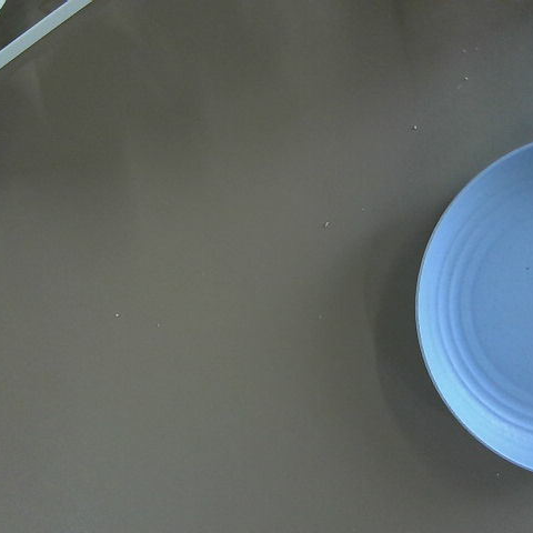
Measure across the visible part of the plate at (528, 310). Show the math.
Physical size ~ 20.5 cm
Edges: (513, 151), (513, 463)
Apparent size = 463 - 151 = 312 px
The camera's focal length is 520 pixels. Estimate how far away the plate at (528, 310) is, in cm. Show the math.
Depth = focal length * physical size / apparent size = 520 * 20.5 / 312 = 34.2 cm
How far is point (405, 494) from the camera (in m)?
0.365
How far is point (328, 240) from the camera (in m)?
0.364
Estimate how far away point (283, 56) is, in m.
0.362
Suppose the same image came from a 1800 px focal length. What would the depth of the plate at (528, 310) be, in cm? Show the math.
Depth = focal length * physical size / apparent size = 1800 * 20.5 / 312 = 118.3 cm
